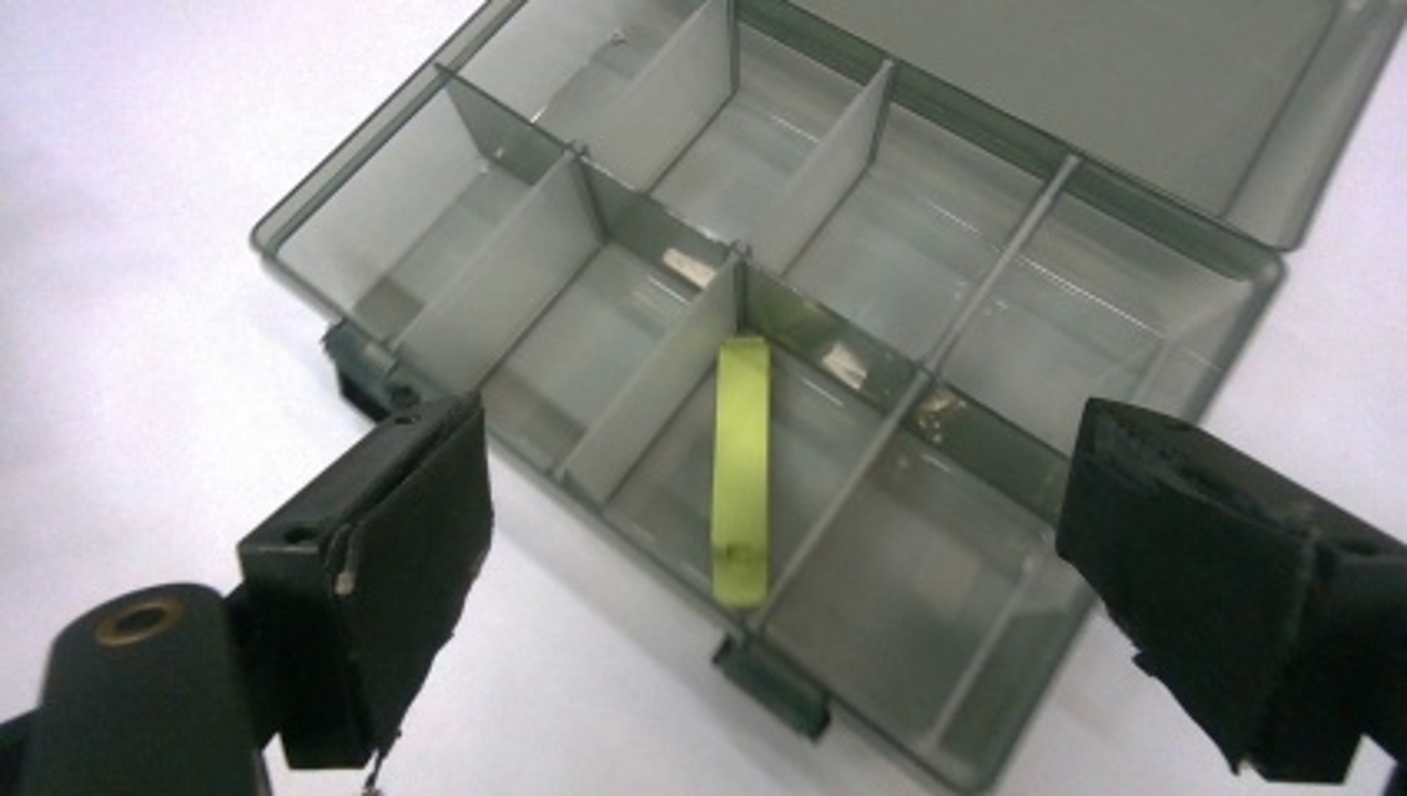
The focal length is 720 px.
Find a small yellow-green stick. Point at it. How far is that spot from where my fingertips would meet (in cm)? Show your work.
Where the fingertips would meet: at (758, 452), depth ≈ 11.2 cm
Small yellow-green stick: at (744, 356), depth ≈ 18.1 cm
Forward = object depth - fingertip depth = 18.1 - 11.2 = 6.9 cm
Right of the fingertips ≈ 0.2 cm
Down from the fingertips ≈ -1.9 cm
Straight-line distance = √(forward² + right² + down²) = √(6.9² + 0.2² + (-1.9)²) = 7.2 cm
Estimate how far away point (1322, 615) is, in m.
0.060
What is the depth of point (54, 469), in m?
0.197
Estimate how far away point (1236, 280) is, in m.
0.158
